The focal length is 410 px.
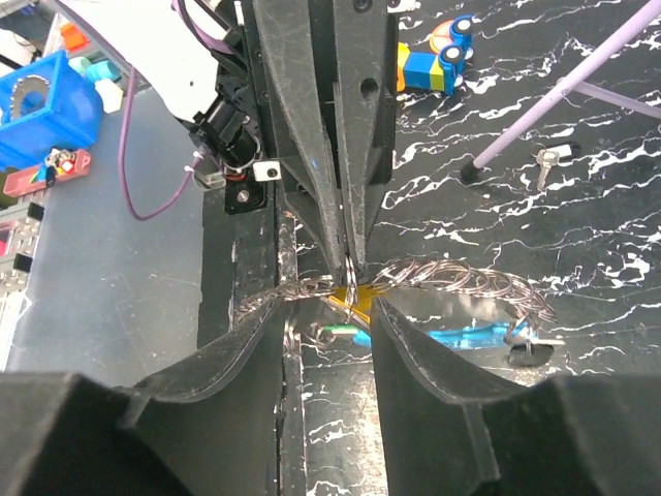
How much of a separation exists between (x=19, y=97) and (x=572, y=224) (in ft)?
3.367

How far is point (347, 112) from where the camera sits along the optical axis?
0.549 ft

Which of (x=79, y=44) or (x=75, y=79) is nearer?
(x=75, y=79)

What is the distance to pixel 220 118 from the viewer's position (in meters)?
0.526

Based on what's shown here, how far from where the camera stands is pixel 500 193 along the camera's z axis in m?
0.495

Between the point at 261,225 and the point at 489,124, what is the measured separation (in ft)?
1.132

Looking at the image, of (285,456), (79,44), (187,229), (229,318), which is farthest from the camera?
(79,44)

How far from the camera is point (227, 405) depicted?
0.223 feet

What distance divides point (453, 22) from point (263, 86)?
0.472m

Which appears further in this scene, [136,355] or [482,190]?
[136,355]

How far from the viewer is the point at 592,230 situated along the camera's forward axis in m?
0.445

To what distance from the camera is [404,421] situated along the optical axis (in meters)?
0.082

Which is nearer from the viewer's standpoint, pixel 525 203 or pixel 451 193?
pixel 525 203

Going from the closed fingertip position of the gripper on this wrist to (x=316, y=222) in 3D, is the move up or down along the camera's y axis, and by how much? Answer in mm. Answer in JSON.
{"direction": "up", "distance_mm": 34}

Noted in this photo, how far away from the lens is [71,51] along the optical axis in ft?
3.033

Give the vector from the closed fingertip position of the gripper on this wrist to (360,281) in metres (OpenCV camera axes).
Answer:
(0.014, -0.007, 0.020)

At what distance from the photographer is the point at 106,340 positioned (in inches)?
24.52

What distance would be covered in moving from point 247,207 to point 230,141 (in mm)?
100

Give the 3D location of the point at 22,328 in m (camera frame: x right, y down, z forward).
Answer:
(-0.539, 0.132, 0.698)

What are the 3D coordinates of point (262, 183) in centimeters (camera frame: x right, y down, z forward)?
(-10.4, -10.5, 61.9)

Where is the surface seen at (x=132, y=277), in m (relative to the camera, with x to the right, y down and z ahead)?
(-0.320, 0.041, 0.650)

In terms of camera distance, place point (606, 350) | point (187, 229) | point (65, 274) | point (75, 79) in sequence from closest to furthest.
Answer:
1. point (606, 350)
2. point (187, 229)
3. point (65, 274)
4. point (75, 79)

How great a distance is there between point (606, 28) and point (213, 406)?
2.232 ft

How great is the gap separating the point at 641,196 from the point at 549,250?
0.113m

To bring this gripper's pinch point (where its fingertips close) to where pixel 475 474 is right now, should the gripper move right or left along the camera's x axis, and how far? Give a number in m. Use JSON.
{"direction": "right", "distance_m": 0.020}

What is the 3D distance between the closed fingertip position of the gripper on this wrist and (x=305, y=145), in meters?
0.067

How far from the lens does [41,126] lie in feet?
2.445
